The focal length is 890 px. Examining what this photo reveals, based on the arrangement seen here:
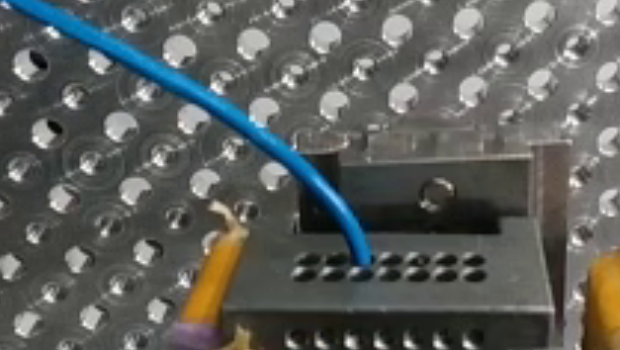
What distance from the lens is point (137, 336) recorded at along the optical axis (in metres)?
0.29

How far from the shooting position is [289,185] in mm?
267

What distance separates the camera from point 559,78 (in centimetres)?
24.4

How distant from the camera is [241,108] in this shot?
0.26 metres

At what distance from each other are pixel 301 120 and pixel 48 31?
0.233 ft

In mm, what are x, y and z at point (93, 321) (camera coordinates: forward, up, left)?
(287, -44, 65)

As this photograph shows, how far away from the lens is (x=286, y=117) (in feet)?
0.83

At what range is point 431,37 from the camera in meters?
0.24

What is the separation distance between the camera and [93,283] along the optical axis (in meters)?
0.28

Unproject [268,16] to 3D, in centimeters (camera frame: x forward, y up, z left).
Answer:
(24.2, 4.3, 1.1)

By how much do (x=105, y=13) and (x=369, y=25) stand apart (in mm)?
70

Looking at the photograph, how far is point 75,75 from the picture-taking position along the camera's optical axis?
0.26m

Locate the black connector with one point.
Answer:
(390, 289)

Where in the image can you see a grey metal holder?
[434, 179]

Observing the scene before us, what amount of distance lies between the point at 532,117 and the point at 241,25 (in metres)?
0.09

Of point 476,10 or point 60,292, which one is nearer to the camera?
point 476,10

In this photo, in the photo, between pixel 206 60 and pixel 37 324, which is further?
pixel 37 324

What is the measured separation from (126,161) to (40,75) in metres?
0.03

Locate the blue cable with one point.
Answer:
(96,40)

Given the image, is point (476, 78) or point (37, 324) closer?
point (476, 78)
